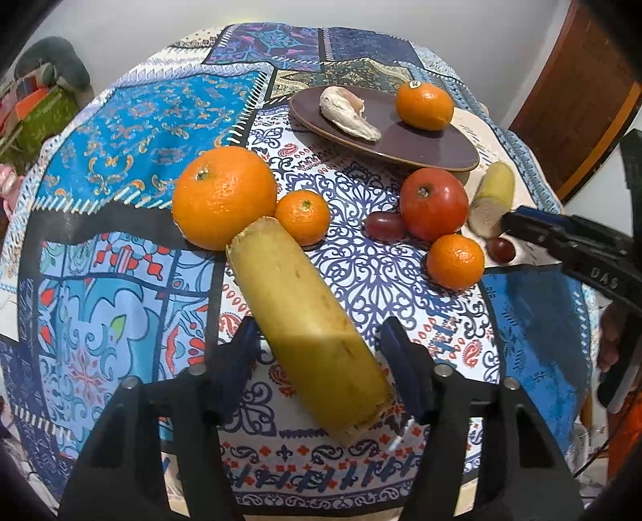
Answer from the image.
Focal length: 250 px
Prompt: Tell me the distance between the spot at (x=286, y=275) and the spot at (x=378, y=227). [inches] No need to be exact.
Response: 3

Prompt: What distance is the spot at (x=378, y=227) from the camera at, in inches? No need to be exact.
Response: 6

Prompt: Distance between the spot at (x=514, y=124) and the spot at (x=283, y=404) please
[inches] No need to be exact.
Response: 95

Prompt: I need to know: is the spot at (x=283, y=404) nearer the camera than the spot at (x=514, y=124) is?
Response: yes

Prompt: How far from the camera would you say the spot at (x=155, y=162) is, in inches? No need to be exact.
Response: 6

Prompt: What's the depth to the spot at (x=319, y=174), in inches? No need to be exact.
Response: 7

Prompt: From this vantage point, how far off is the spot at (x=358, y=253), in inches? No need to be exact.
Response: 6

